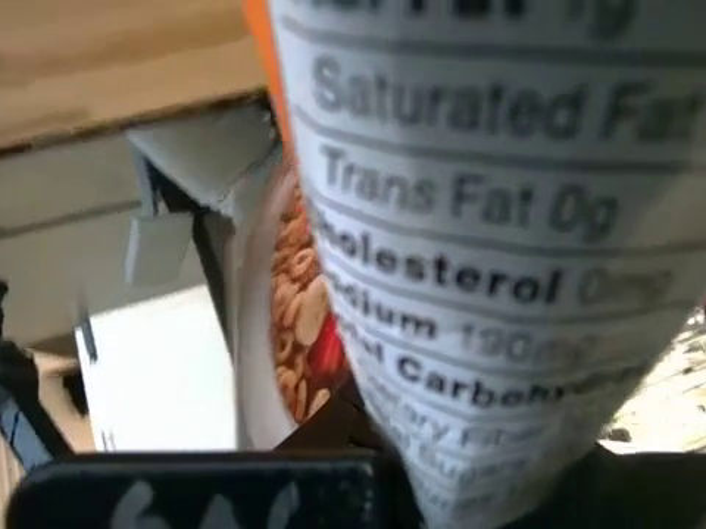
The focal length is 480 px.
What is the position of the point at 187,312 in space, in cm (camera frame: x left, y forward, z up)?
(99.7, 290.8, -29.0)

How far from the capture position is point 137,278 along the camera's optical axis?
2.826 feet

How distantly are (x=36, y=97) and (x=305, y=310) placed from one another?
372mm

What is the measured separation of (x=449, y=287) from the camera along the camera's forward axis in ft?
0.181

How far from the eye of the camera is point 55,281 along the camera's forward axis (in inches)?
109.21

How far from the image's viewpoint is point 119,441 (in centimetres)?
248.8

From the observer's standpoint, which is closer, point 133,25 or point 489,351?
point 489,351

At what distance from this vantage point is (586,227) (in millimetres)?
48

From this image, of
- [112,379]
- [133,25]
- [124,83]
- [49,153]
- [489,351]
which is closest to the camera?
[489,351]

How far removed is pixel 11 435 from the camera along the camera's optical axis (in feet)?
1.931

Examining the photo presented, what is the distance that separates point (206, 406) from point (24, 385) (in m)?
2.030

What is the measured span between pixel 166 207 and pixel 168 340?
6.916ft

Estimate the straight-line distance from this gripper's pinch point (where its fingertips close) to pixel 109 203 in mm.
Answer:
2463

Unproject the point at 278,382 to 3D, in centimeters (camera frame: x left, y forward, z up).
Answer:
(2.1, 13.9, -3.4)

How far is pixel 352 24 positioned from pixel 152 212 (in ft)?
3.086

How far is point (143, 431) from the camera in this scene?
2500 mm

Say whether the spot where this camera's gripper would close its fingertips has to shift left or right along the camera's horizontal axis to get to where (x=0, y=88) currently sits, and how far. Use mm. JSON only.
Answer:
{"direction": "left", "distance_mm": 281}

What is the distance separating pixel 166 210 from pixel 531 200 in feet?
3.096

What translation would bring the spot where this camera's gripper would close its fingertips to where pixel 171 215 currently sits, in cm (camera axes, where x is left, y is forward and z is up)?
(31.7, 69.8, 10.2)

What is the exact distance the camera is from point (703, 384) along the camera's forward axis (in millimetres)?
2927

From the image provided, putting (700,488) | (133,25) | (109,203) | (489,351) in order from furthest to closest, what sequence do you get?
1. (109,203)
2. (133,25)
3. (489,351)
4. (700,488)

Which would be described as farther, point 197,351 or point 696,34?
point 197,351

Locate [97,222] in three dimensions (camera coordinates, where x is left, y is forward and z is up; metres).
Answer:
(1.249, 2.368, 0.205)

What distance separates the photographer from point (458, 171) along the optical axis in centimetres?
4.8

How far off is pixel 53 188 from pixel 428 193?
7.704ft

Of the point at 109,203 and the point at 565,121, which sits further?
the point at 109,203

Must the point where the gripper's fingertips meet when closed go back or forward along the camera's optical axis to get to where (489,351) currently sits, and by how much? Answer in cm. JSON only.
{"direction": "back", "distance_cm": 5.2}
